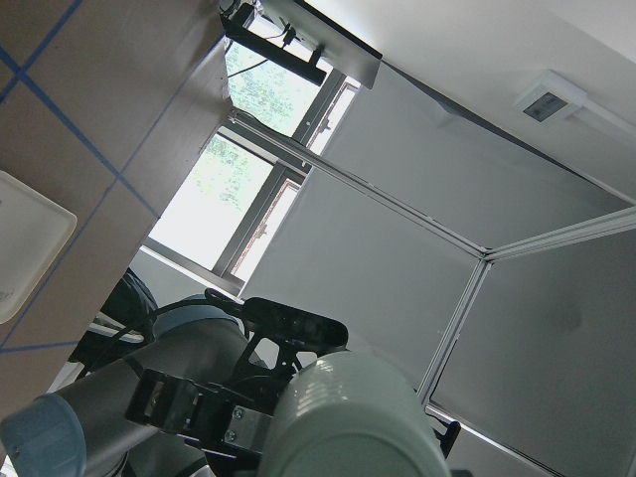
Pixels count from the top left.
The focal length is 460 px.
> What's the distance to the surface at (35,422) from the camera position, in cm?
35.0
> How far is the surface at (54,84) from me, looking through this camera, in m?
0.620
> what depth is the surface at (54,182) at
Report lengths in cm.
74.2
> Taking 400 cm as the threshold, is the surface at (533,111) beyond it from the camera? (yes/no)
No.
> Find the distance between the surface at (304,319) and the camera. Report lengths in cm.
37.5
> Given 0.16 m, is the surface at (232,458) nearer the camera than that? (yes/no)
No.
